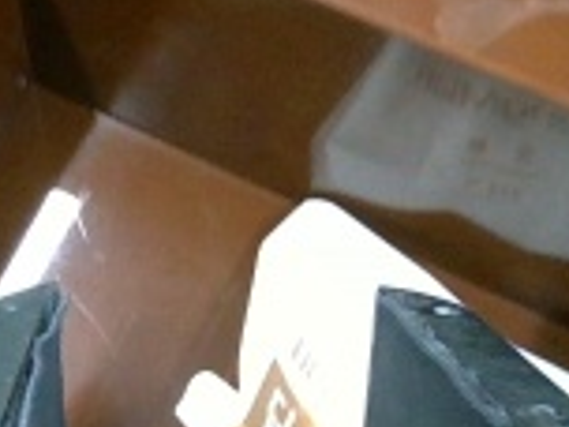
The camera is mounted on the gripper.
Input: What's the depth to the point at column 245, row 290? In cm, please. Return JSON.
Output: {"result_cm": 13.2}
Input: Depth reading at the point at column 121, row 327? In cm, please. Return JSON.
Output: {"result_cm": 12.6}
Input: Please report the distance between the lens and the point at column 28, row 219. In cm, please. Return JSON.
Output: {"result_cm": 12.9}
Input: How far does the camera sit from the point at column 529, row 99? In cm, please. Return JSON.
Output: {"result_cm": 10.0}
